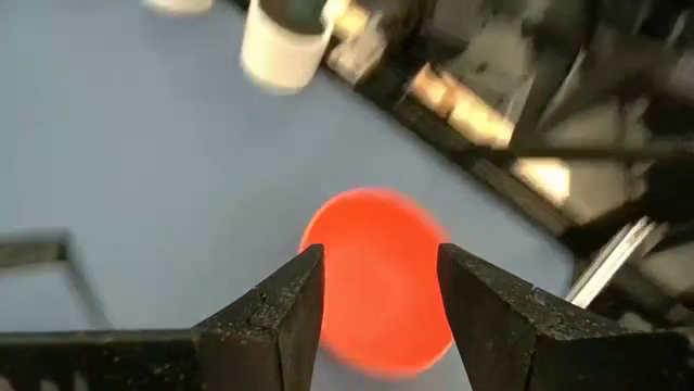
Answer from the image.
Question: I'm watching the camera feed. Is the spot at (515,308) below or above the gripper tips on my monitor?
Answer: Below

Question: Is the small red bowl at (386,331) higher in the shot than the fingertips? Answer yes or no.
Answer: No

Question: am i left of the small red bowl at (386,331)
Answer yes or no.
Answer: Yes

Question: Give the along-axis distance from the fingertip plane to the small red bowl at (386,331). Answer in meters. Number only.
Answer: 0.160

